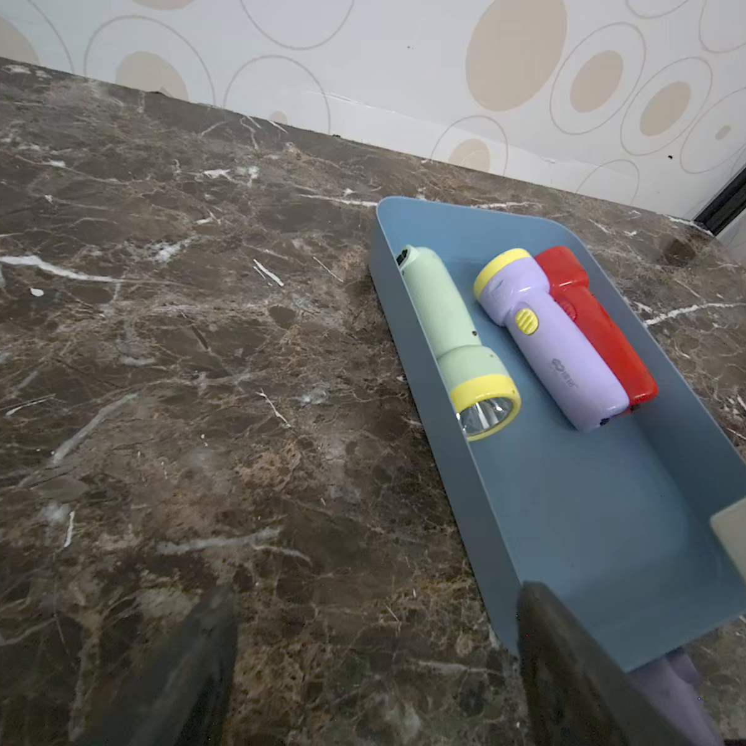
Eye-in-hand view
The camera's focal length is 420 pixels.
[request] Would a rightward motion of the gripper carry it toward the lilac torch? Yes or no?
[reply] yes
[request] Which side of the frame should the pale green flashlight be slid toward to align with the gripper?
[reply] left
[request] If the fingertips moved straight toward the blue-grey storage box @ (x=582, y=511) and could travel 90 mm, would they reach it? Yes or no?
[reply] no
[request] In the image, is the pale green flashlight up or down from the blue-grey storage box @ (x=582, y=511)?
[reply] up
